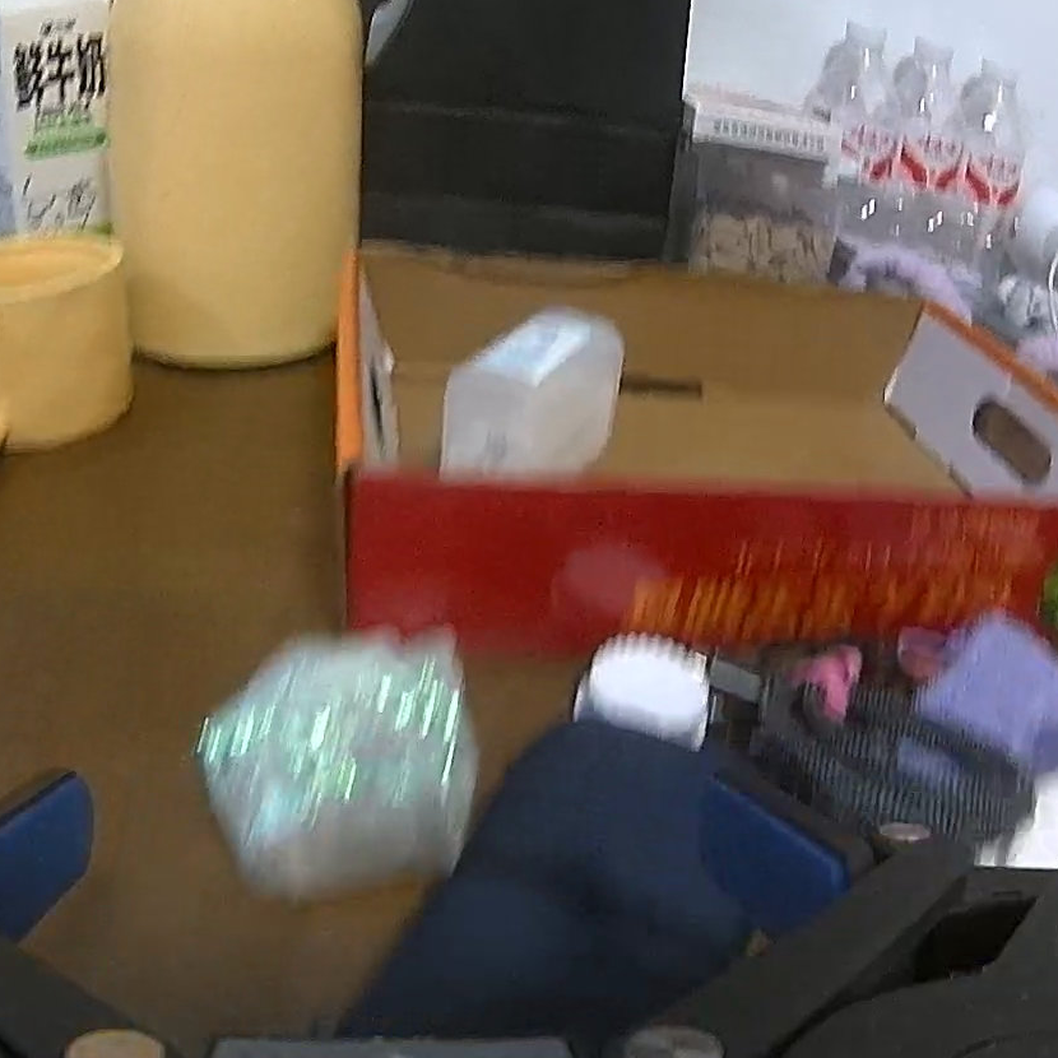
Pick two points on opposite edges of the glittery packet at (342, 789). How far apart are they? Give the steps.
True span ≈ 6.1 cm
Opposite edges: (315, 637), (360, 888)
Apparent span = sqrt((360 - 315)^2 + (888 - 637)^2) = 255 px
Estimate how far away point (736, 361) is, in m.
0.487
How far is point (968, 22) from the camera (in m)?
0.581
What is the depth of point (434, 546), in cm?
27.5
